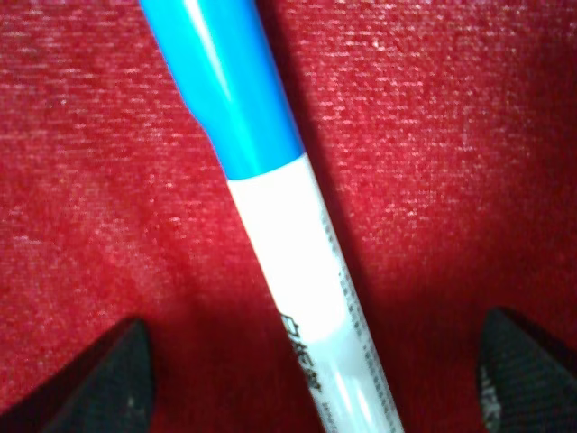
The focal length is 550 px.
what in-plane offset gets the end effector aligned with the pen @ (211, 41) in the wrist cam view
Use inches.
left: 0.6 / up: 2.7

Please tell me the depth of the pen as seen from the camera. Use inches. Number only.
3.2

